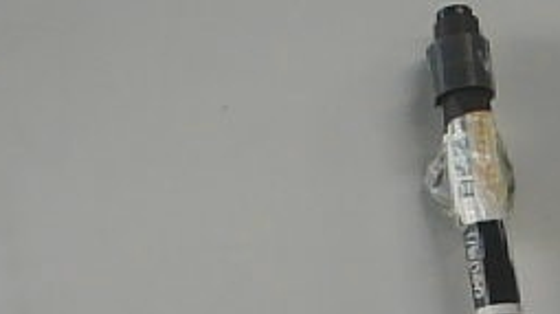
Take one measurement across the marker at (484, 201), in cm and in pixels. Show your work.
Real size ~ 2.0 cm
Opposite edges: (448, 207), (509, 198)
Apparent size = sqrt((509 - 448)**2 + (207 - 198)**2) = 62 px
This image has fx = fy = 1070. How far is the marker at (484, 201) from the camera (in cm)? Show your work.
Distance = focal length * real size / apparent size = 1070 * 2.0 / 62 = 34.5 cm
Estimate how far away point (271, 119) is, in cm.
39.5
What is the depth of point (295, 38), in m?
0.402
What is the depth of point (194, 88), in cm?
40.0
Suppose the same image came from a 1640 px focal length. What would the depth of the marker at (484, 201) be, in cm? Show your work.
Distance = focal length * real size / apparent size = 1640 * 2.0 / 62 = 52.9 cm
